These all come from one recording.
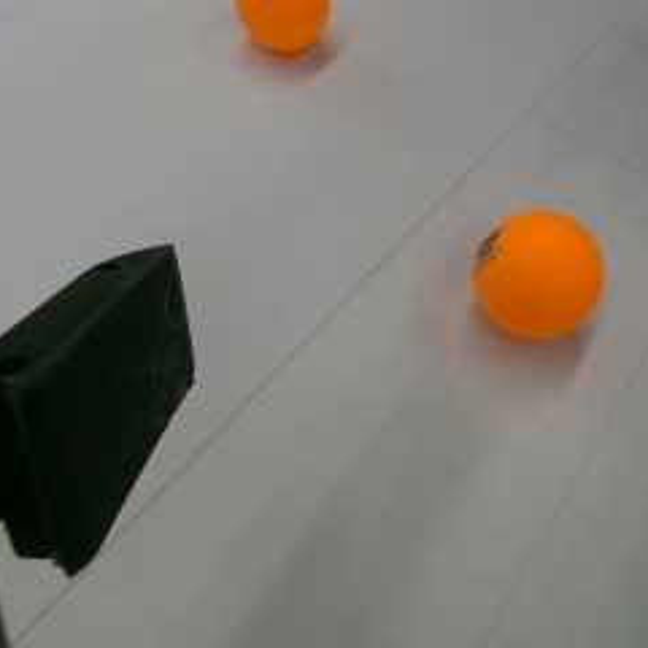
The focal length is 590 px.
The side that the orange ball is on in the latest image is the right.
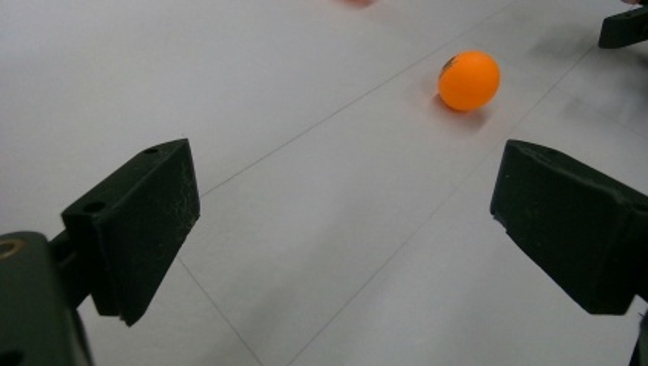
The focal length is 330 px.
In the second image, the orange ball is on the right.
